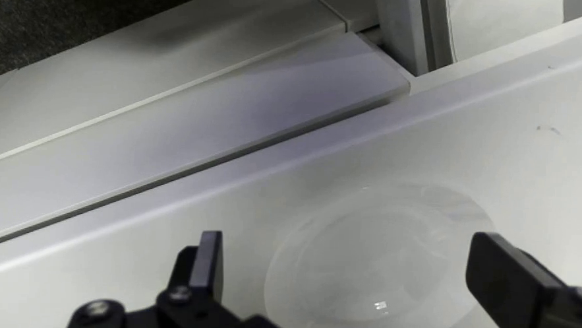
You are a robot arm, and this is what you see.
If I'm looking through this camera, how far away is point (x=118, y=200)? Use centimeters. ~33.3 centimeters
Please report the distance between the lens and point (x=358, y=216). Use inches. ~13.4 inches
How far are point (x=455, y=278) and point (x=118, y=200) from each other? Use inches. ~11.2 inches
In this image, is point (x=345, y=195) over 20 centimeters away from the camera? Yes
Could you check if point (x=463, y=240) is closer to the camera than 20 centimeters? No
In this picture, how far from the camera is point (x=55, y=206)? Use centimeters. ~37.1 centimeters
